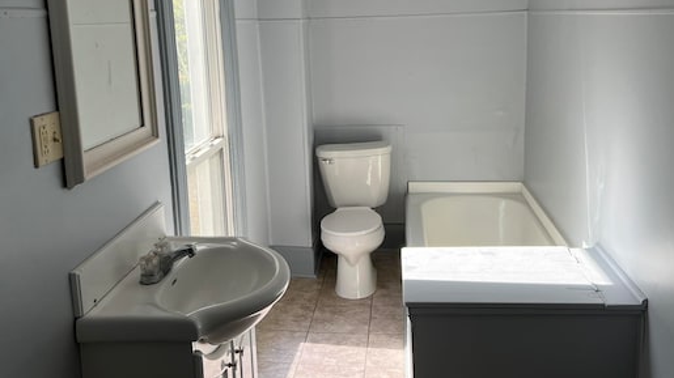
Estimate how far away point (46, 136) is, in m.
1.435
